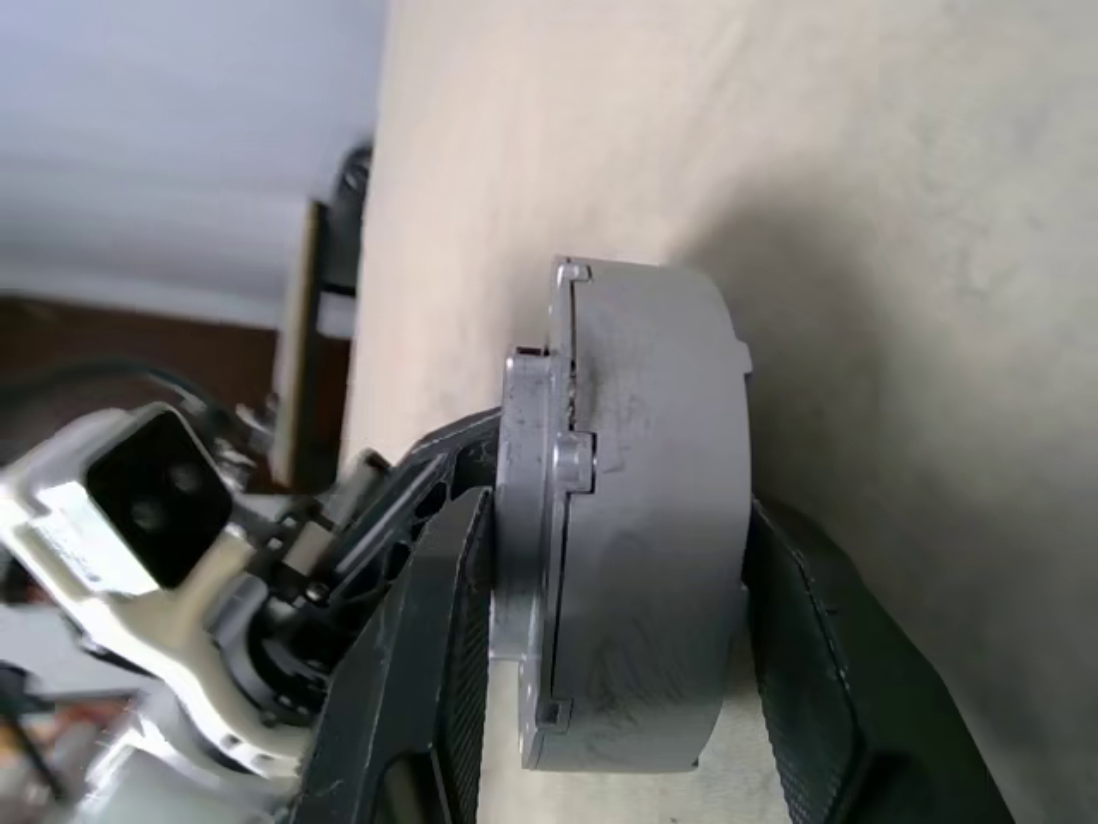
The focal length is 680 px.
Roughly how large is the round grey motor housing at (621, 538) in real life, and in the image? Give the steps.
Actual size ≈ 7.1 cm
Edges: (614, 770), (631, 265)
Size in pixels = sqrt((631 - 614)^2 + (770 - 265)^2) = 505 px
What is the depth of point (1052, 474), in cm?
7.4
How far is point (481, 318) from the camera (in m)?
0.29
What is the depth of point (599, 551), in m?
0.08
